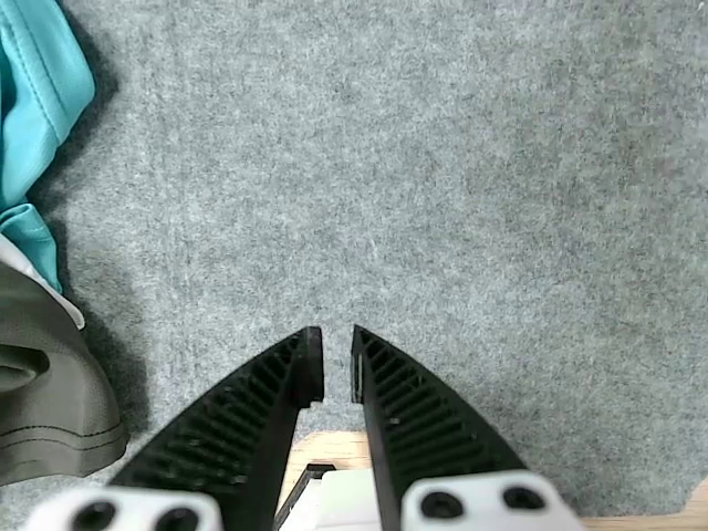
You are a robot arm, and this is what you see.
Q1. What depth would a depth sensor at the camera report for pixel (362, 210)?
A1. Close to 244 mm.

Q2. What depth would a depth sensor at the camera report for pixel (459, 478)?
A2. Close to 80 mm.

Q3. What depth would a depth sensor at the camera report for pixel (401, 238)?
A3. Close to 245 mm.

